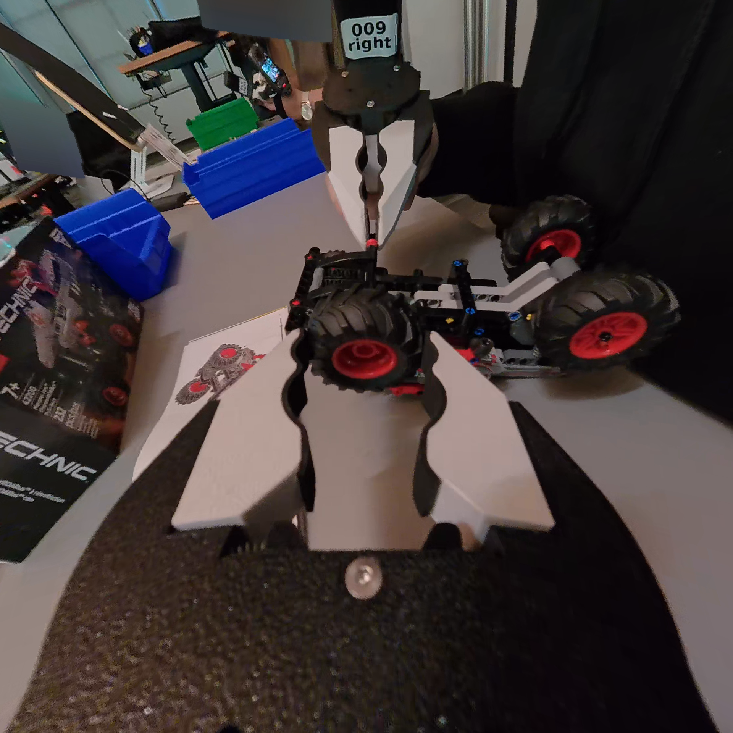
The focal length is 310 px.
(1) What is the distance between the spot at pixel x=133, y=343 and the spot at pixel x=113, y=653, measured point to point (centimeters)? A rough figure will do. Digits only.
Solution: 43
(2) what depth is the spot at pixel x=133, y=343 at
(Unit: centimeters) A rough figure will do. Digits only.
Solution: 38
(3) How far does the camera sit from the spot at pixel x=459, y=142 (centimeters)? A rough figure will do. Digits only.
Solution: 29
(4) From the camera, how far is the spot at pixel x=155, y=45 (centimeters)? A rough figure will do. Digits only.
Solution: 193
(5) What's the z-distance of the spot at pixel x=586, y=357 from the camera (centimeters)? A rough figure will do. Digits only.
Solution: 16
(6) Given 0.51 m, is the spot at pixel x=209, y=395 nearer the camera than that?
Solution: Yep
